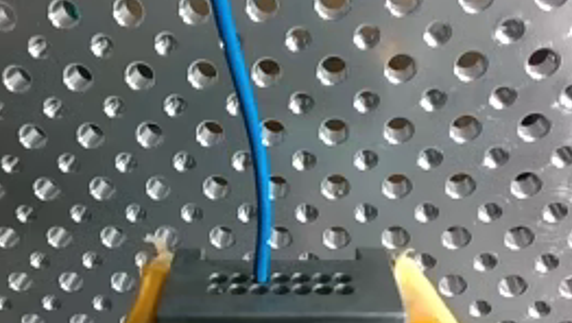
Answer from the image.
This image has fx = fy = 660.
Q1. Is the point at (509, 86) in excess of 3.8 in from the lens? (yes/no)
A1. Yes

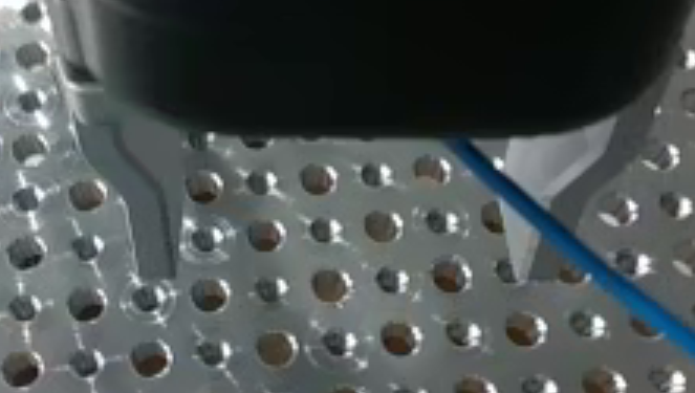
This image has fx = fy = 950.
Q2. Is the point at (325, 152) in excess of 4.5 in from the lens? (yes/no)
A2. Yes

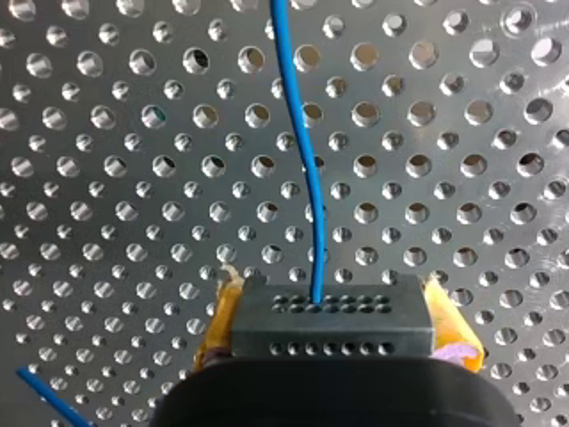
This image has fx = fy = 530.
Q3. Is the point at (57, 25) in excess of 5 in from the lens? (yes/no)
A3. Yes

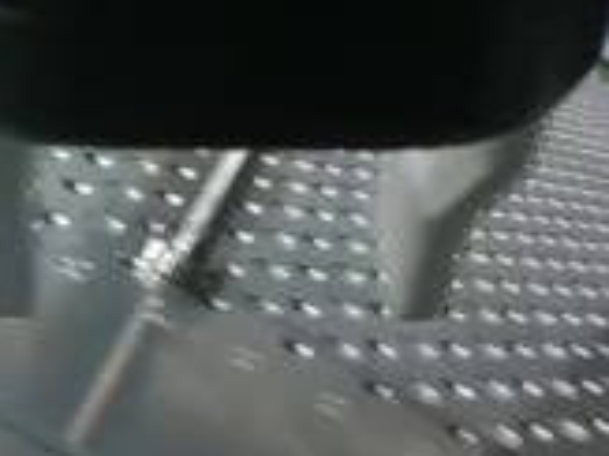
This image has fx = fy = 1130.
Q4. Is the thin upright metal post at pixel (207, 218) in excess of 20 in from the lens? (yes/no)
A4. No

